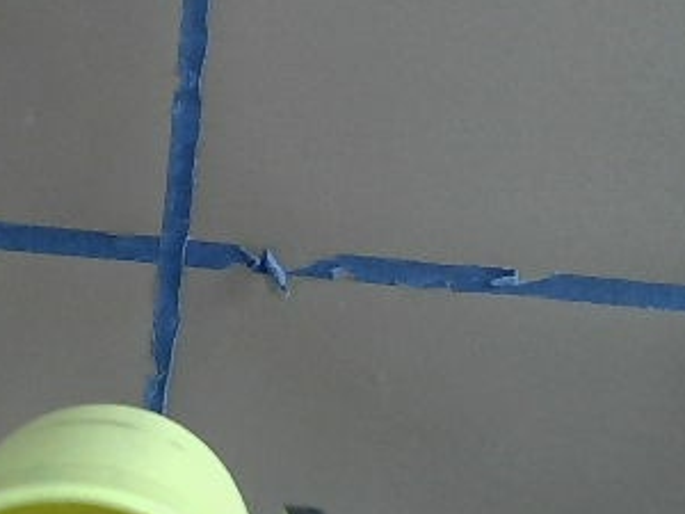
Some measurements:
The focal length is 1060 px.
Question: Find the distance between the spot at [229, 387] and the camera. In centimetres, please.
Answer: 38.8 cm or so.

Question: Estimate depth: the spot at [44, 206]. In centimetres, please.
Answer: About 36.0 cm from the camera.

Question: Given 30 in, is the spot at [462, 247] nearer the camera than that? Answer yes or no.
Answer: Yes

